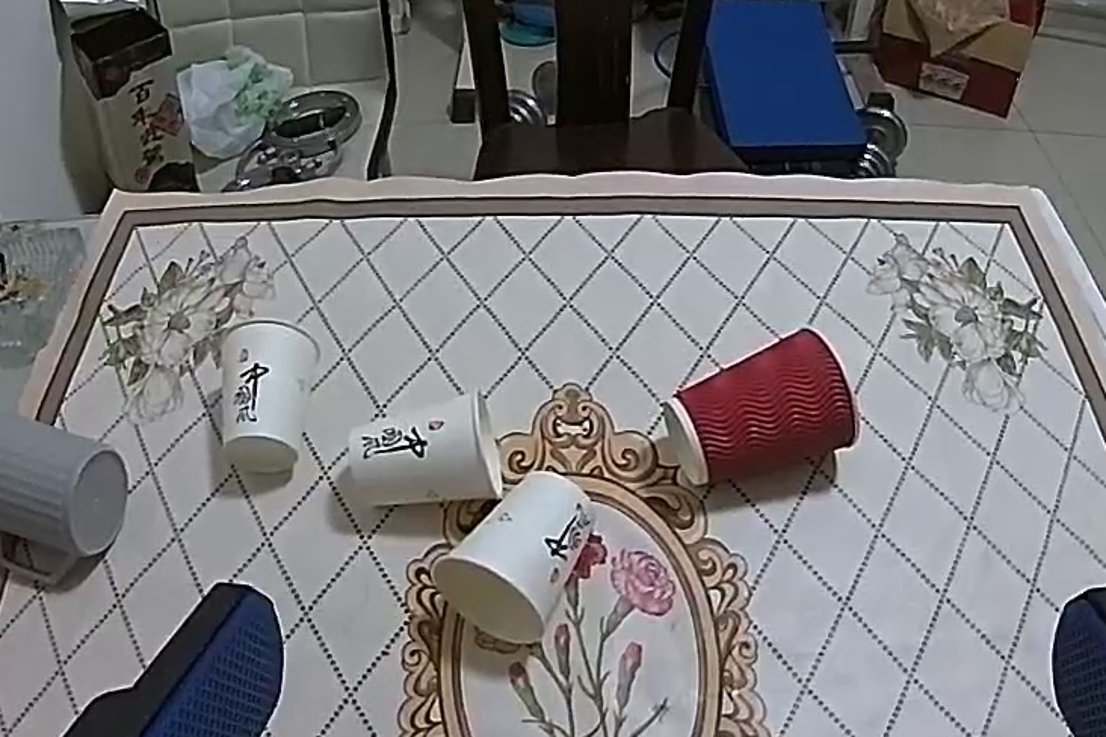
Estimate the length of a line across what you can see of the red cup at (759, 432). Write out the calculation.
Actual span: about 7.9 cm
Endpoints: (727, 365), (779, 474)
Span in pixels = sqrt((779 - 727)^2 + (474 - 365)^2) = 121 px
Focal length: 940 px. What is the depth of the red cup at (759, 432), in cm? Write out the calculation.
Depth = focal length * actual span / span in pixels = 940 * 7.9 / 121 = 61.4 cm
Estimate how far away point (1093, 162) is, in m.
2.196
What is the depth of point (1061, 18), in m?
2.662
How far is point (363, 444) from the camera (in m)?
0.561
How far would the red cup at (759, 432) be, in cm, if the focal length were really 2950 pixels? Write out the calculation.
Depth = focal length * actual span / span in pixels = 2950 * 7.9 / 121 = 192.6 cm
